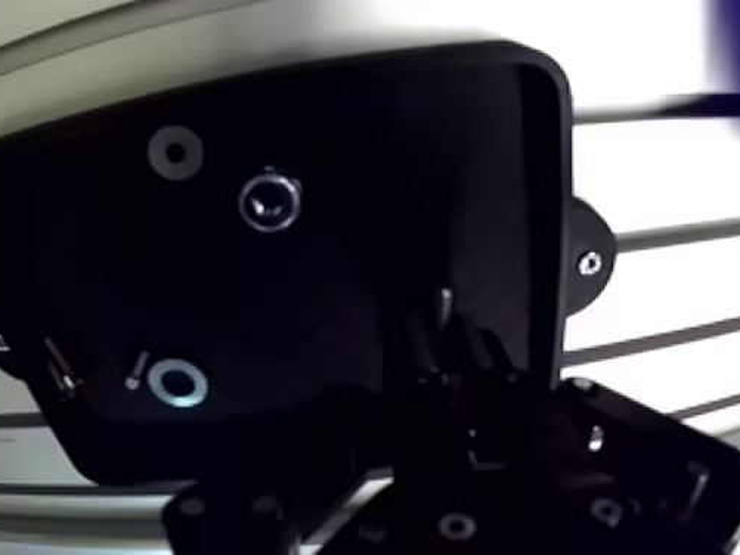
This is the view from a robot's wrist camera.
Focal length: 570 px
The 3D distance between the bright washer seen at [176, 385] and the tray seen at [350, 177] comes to 10.4cm.
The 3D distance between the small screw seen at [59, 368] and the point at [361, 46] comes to 15.9cm.
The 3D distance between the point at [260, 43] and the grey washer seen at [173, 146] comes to 4.0cm.
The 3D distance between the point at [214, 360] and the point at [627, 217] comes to 15.7cm.
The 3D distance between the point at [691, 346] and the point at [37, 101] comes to 27.3cm.
